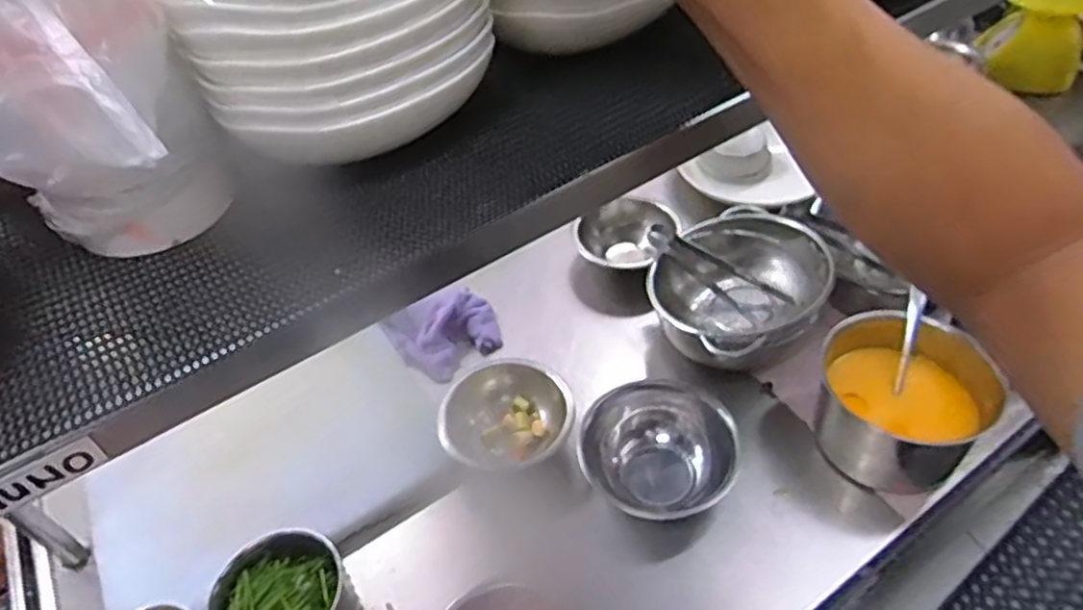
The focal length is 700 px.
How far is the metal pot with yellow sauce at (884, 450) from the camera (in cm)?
76.7
